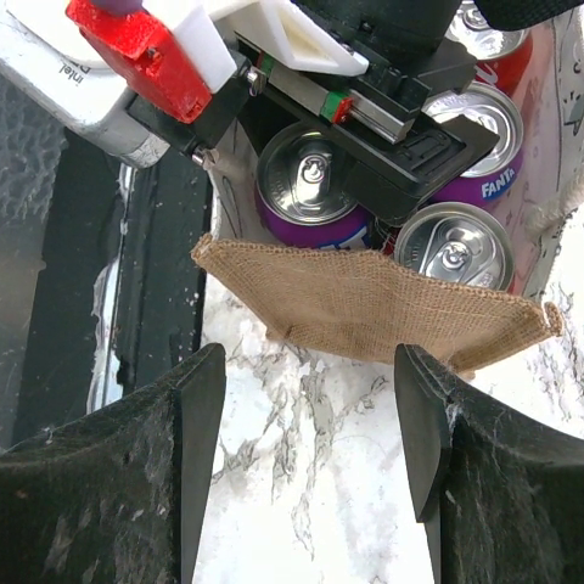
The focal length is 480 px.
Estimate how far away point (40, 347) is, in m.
0.338
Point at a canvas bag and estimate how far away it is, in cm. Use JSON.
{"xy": [352, 304], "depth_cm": 20.9}
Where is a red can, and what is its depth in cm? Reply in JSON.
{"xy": [504, 54], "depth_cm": 23.8}
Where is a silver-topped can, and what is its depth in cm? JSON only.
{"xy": [453, 242], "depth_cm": 21.6}
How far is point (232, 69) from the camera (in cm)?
10.6
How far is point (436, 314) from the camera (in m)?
0.190
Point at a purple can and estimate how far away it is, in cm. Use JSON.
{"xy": [303, 207], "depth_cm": 22.2}
